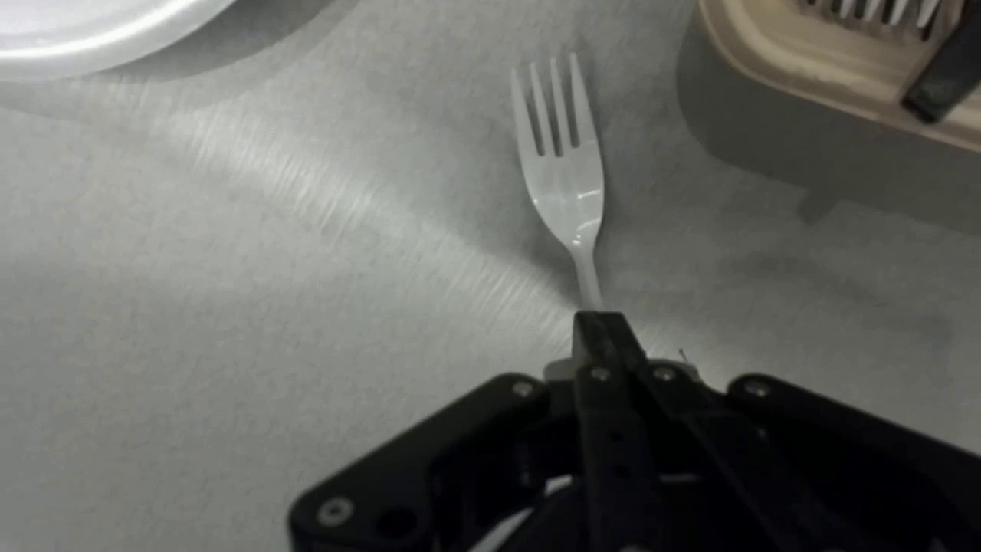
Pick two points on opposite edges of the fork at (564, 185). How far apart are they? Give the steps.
Real size: about 2.3 cm
Edges: (529, 194), (602, 177)
Size in pixels = sqrt((602 - 529)^2 + (194 - 177)^2) = 75 px
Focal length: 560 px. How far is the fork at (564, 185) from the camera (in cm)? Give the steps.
Distance from the camera = focal length * real size / size in pixels = 560 * 2.3 / 75 = 17.2 cm
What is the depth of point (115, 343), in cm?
19.9
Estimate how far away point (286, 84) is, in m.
0.165
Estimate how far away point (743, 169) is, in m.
0.170
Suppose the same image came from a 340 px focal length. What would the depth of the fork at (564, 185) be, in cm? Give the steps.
Distance from the camera = focal length * real size / size in pixels = 340 * 2.3 / 75 = 10.4 cm
